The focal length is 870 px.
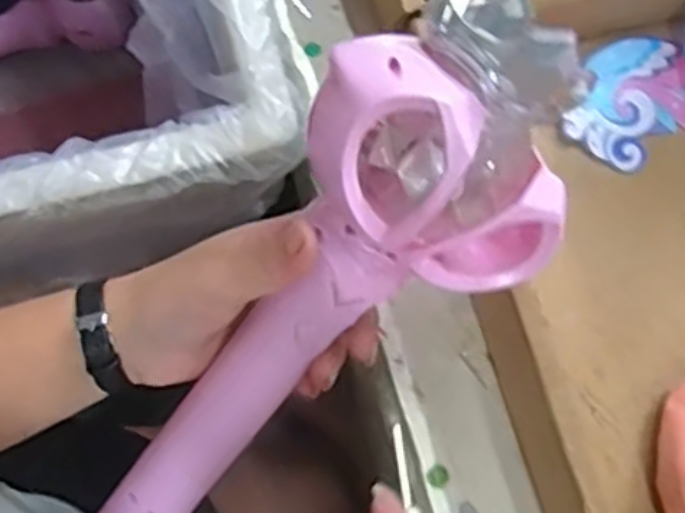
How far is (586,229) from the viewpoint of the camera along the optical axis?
475 millimetres

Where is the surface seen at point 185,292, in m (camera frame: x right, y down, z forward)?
(-0.065, 0.015, 0.361)

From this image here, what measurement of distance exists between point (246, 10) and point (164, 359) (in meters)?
0.186

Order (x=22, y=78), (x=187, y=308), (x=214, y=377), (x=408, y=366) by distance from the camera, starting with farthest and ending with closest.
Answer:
(x=22, y=78) → (x=408, y=366) → (x=214, y=377) → (x=187, y=308)

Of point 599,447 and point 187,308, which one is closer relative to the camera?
point 187,308

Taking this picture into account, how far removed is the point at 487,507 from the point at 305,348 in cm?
13.0

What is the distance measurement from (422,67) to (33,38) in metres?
0.634

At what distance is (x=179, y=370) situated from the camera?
396 millimetres

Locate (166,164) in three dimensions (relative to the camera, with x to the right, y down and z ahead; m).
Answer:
(-0.088, -0.046, 0.432)

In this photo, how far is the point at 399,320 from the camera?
0.449m

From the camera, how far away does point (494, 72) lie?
317mm

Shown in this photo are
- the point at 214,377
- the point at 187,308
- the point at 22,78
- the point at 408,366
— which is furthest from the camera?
the point at 22,78

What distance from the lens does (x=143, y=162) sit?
428mm

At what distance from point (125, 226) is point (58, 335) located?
9.6 centimetres

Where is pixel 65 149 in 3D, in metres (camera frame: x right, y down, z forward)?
(-0.141, -0.054, 0.436)

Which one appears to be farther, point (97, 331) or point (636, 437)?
point (636, 437)

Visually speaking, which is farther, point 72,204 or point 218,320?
point 72,204

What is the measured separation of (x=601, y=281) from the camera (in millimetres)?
467

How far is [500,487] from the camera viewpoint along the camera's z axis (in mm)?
435

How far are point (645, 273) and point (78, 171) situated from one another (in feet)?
0.974

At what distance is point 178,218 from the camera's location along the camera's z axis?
1.533ft

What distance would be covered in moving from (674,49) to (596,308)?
0.537ft

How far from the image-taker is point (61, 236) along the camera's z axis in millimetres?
453
